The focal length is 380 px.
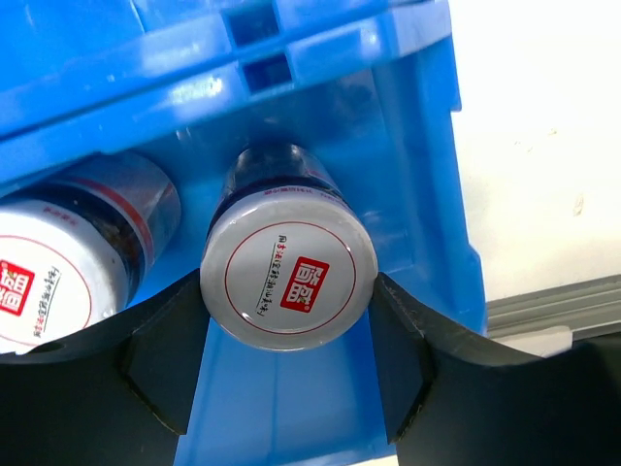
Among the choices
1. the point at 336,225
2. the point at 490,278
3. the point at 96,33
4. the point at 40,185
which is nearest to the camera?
the point at 336,225

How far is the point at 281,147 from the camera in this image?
0.187 m

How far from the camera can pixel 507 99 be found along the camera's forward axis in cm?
20.3

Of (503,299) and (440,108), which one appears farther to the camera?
(503,299)

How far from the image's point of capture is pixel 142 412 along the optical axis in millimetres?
61

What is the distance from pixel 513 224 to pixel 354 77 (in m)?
0.134

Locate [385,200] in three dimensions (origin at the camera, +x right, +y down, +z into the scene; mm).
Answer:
(48, -21, 221)

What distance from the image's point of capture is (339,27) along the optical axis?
91mm

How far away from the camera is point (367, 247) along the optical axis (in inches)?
4.73

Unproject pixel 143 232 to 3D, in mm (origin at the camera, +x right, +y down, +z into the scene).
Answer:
(-67, -2, 160)

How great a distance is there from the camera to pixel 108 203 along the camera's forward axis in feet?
0.487

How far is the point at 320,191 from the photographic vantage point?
0.122 metres

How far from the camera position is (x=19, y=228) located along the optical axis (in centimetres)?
12.1

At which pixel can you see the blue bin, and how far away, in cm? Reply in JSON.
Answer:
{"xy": [427, 146], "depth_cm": 15.7}

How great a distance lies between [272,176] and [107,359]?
0.279 feet

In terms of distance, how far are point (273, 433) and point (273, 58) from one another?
0.594 ft

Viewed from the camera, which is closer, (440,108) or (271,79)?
(271,79)

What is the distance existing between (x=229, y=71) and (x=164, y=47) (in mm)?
16
